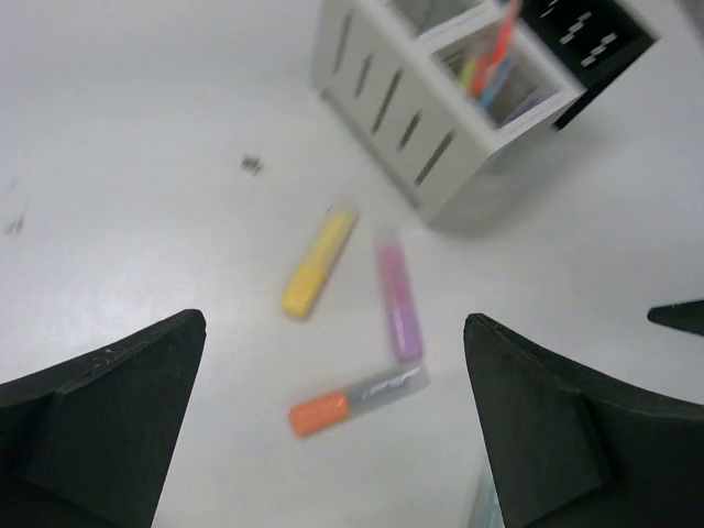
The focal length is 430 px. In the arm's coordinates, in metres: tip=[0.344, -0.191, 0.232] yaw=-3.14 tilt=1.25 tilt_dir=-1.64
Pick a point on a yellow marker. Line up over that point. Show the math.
Yellow marker: at (301, 294)
Spot straight below the gripper: (286, 382)
Error right in the picture ≈ 0.007 m
Error up in the picture ≈ 0.069 m
Picture right, in the arm's axes = (cos(yaw), sin(yaw)) = (cos(-3.14), sin(-3.14)) = (-1.000, -0.002)
Picture up, in the arm's axes = (-sin(yaw), cos(yaw)) = (0.002, -1.000)
Move = error right × picture right + error up × picture up = 0.007 × (-1.000, -0.002) + 0.069 × (0.002, -1.000) = (-0.007, -0.069) m
New position = tip + move = (0.344, -0.191) + (-0.007, -0.069) = (0.337, -0.260) m
Distance to move = √((-0.007)² + (-0.069)²) = 0.069 m
Lined up already (within 0.02 m)? 0.069 ≥ 0.02, so no
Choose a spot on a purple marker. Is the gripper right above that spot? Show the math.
Purple marker: at (394, 277)
Spot straight below the gripper: (286, 382)
Error right in the picture ≈ 0.088 m
Error up in the picture ≈ 0.092 m
Picture right, in the arm's axes = (cos(yaw), sin(yaw)) = (cos(-3.14), sin(-3.14)) = (-1.000, -0.002)
Picture up, in the arm's axes = (-sin(yaw), cos(yaw)) = (0.002, -1.000)
Move = error right × picture right + error up × picture up = 0.088 × (-1.000, -0.002) + 0.092 × (0.002, -1.000) = (-0.088, -0.092) m
New position = tip + move = (0.344, -0.191) + (-0.088, -0.092) = (0.256, -0.283) m
Distance to move = √((-0.088)² + (-0.092)²) = 0.127 m
Lined up (within 0.02 m)? 0.127 ≥ 0.02, so no
